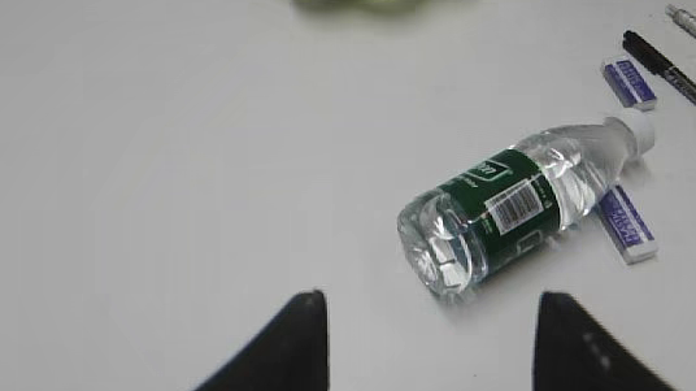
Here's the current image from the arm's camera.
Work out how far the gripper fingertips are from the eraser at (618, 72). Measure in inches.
About 15.7 inches straight-line.
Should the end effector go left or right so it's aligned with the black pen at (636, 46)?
Right, judging by the image.
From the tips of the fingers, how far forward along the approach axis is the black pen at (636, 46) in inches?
That'd be 15.7 inches.
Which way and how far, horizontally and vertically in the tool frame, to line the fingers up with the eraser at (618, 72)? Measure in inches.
Move the gripper 5.8 inches right and 1.3 inches down.
